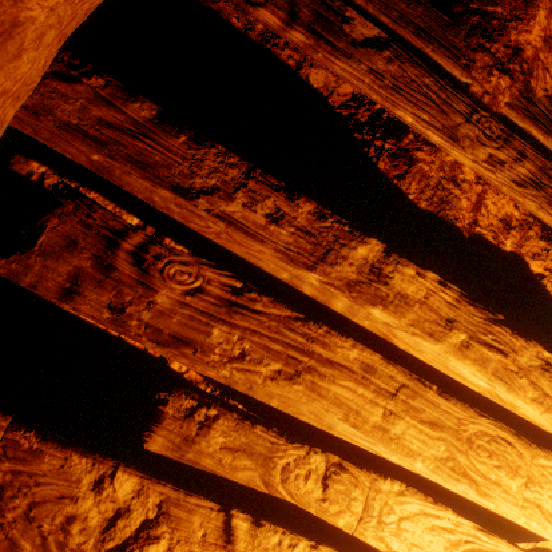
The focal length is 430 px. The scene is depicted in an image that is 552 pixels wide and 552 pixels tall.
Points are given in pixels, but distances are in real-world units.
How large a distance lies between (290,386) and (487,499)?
70cm

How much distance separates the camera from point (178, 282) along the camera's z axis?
1.07 metres

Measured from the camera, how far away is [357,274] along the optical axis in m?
1.24

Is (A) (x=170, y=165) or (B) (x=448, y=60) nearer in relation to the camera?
(A) (x=170, y=165)

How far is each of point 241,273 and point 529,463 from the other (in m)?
1.07

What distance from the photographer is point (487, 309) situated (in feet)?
4.59

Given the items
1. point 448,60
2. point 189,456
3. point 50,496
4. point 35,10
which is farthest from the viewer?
point 448,60

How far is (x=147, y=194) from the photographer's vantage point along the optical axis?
1.08m

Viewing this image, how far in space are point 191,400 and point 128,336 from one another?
0.21m

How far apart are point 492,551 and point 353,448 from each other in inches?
17.8

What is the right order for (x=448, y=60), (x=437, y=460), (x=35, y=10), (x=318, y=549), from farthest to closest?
(x=448, y=60) > (x=437, y=460) > (x=318, y=549) > (x=35, y=10)

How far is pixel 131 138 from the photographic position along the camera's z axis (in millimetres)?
1059

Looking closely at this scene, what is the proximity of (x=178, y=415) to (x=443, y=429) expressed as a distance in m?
0.76

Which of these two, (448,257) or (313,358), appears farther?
(448,257)

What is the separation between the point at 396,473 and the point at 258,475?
68 cm

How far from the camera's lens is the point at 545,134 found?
5.37 ft

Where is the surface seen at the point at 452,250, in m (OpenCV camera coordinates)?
(0.65, -0.10, 1.59)

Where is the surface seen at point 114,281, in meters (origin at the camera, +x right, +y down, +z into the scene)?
(-0.38, 0.01, 1.02)

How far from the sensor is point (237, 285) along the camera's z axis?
1126mm

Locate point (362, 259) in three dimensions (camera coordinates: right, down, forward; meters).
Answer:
(0.25, -0.05, 1.25)

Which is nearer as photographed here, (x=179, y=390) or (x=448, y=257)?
(x=179, y=390)

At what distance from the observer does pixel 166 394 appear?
3.42ft

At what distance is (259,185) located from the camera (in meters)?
1.17
